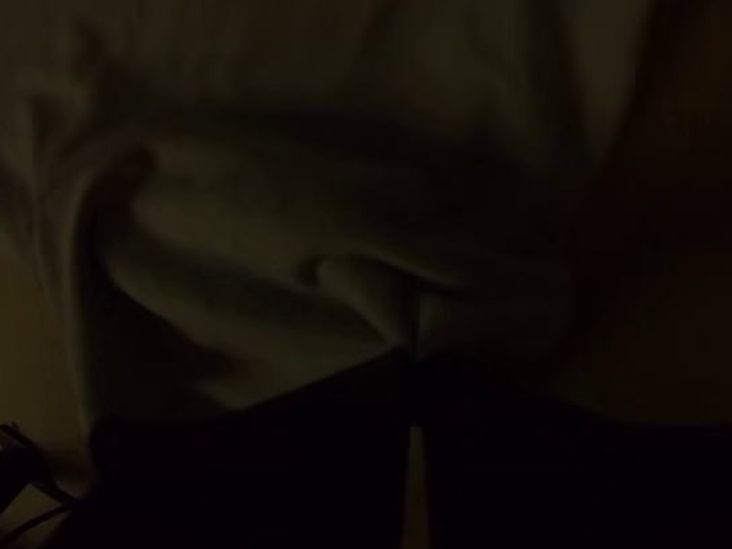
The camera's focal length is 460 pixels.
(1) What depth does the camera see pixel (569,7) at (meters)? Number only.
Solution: 0.104
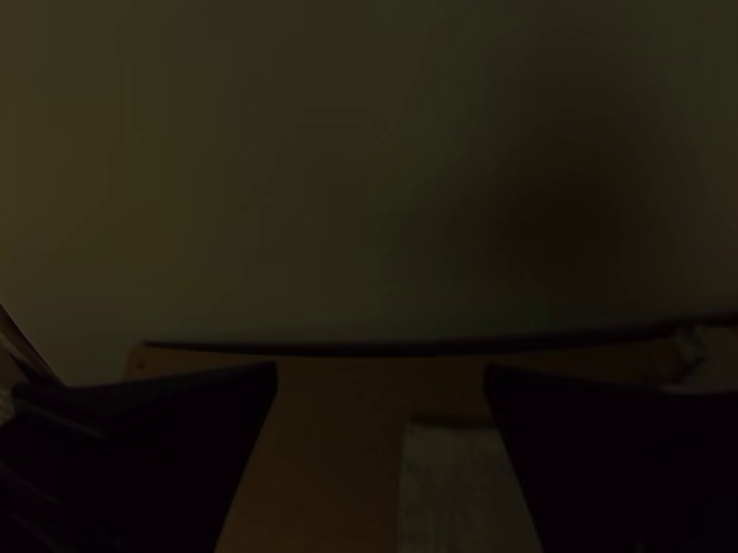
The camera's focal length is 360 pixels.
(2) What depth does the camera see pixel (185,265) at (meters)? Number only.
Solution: 0.288
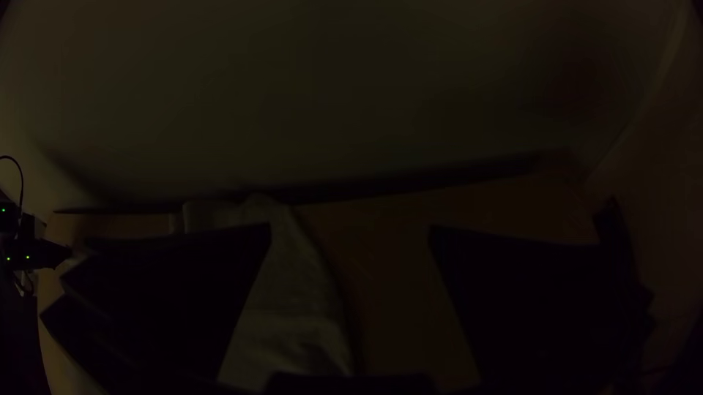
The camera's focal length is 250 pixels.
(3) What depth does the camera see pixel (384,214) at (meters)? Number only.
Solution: 0.246
